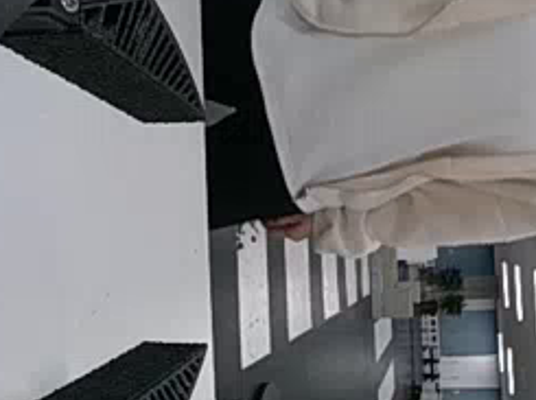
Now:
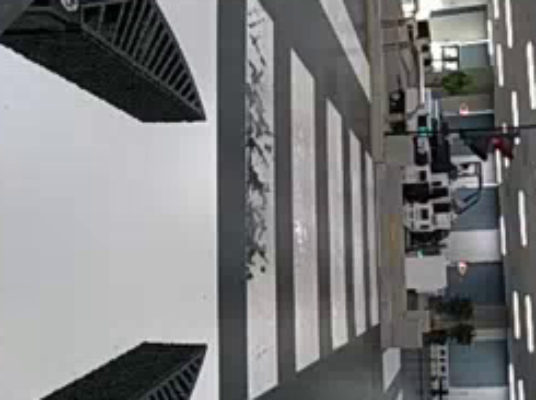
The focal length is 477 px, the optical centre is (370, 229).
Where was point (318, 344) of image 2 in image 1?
[310, 315]
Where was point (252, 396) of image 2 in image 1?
[246, 364]
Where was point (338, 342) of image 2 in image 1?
[329, 312]
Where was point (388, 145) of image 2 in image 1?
hidden
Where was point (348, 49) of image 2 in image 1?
hidden
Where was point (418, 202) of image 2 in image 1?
hidden
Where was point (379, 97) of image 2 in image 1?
hidden
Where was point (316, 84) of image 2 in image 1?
hidden
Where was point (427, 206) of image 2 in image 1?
hidden
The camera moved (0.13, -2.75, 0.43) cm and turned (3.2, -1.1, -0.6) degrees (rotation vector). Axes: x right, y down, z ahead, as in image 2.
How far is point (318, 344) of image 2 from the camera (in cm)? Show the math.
In image 1: (310, 315)
Lens distortion: small
With the camera's turn undone = (310, 315) rotated by (-3.2, 1.1, 0.6) degrees = (318, 342)
Disparity in y = 342 − 344 = -2 px, too small to triangulate
Depth ≈ 365.7 cm
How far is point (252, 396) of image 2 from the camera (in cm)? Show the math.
In image 1: (246, 364)
Lens distortion: small
With the camera's turn undone = (246, 364) rotated by (-3.2, 1.1, 0.6) degrees = (252, 391)
Disparity in y = 391 − 396 = -5 px, too small to triangulate
Depth ≈ 246.4 cm
